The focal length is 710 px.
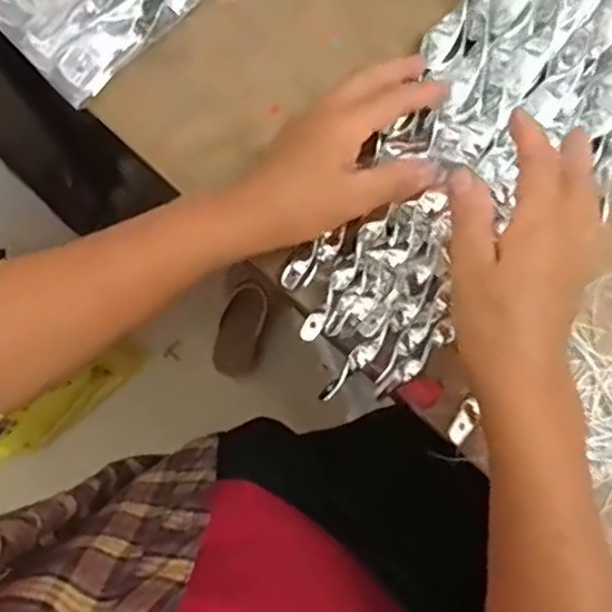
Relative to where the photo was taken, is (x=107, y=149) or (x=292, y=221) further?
(x=107, y=149)

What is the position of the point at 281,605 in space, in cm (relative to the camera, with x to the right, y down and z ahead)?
(-1.2, 15.1, 36.9)

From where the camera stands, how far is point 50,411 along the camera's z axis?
1.069m

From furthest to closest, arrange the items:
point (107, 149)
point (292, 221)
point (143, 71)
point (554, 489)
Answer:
point (107, 149), point (143, 71), point (292, 221), point (554, 489)

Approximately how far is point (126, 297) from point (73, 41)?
185mm

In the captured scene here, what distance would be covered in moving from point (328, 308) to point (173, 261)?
9.0 centimetres

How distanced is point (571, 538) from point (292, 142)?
240mm

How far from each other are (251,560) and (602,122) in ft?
1.064

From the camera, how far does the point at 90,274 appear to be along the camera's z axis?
362mm

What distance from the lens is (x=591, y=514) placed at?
309mm

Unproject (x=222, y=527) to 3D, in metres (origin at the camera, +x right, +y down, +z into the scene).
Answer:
(-0.045, 0.122, 0.401)

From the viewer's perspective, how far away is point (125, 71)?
45.2 centimetres

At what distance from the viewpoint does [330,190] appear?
15.03 inches

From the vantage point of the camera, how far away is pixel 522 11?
0.443 m

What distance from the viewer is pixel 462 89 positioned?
0.431 metres

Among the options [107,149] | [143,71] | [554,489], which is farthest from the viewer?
[107,149]

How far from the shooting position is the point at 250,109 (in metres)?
0.452

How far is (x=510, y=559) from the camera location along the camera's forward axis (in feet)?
1.042

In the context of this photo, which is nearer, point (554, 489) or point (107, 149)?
point (554, 489)

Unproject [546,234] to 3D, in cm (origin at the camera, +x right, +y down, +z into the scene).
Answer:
(11.3, -3.4, 32.6)

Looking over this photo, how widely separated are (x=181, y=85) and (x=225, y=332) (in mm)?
693

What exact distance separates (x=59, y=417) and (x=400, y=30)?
824mm
